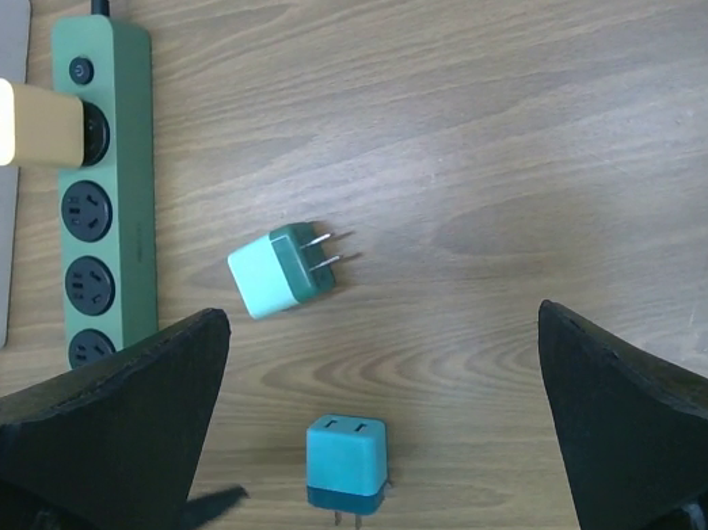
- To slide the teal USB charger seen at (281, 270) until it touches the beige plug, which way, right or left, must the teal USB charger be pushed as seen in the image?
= left
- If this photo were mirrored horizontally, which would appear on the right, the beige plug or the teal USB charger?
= the beige plug
